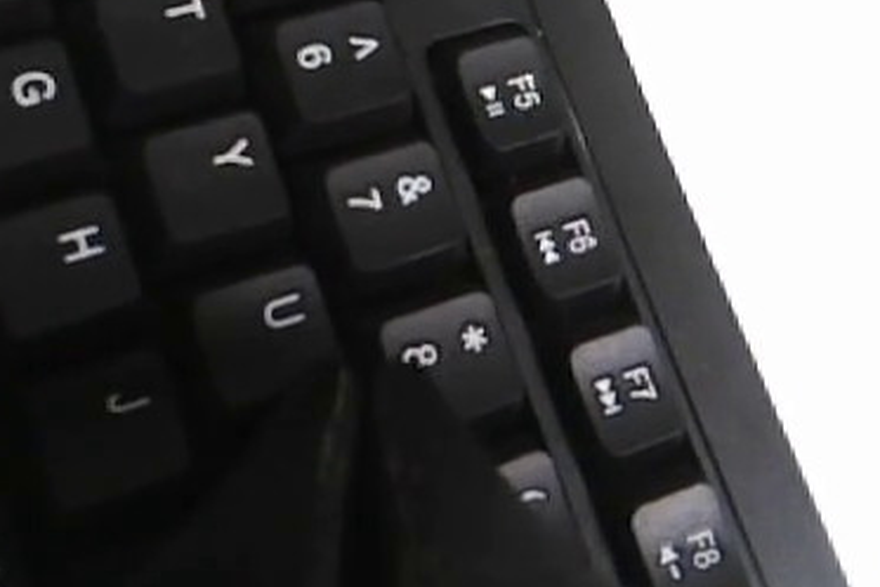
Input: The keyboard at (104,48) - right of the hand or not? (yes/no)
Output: No.
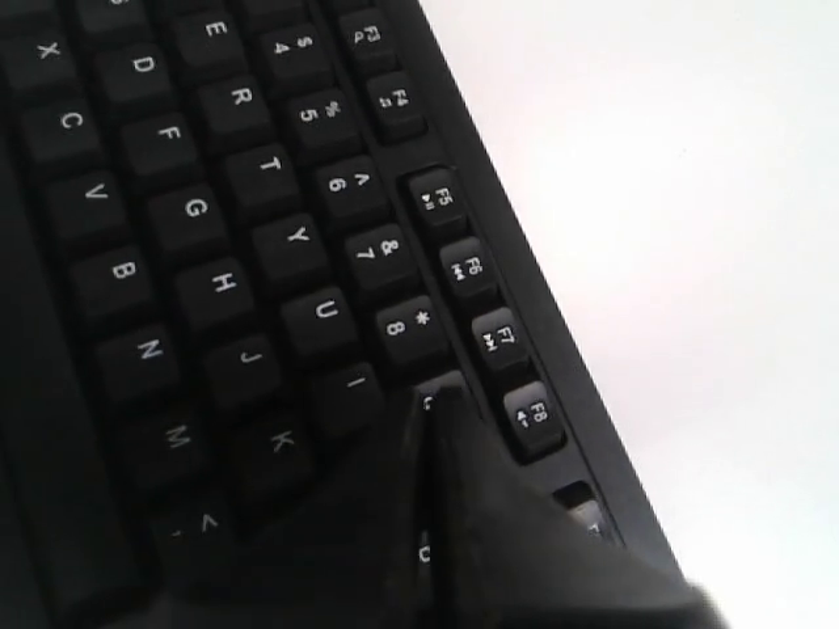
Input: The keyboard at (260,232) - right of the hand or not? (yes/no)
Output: No.
